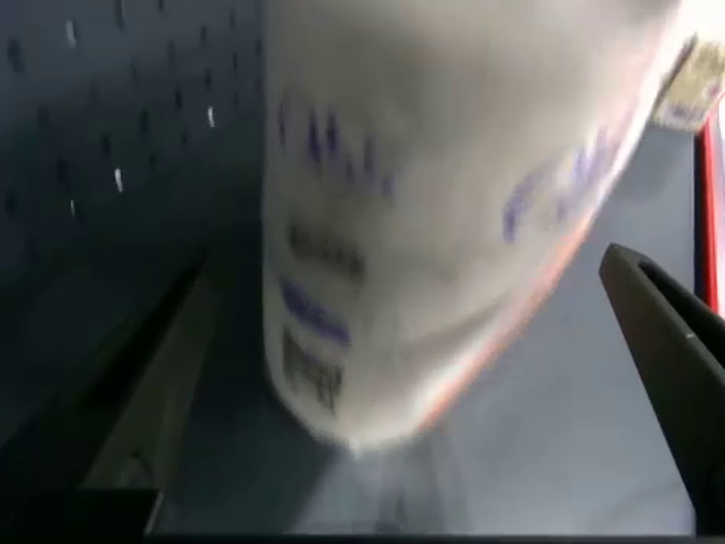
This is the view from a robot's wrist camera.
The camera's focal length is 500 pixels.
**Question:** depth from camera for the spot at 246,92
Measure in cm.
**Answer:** about 31.4 cm

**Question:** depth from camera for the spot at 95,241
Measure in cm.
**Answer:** about 24.0 cm

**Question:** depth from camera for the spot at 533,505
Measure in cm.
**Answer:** about 16.7 cm

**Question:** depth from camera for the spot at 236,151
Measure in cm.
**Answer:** about 29.9 cm

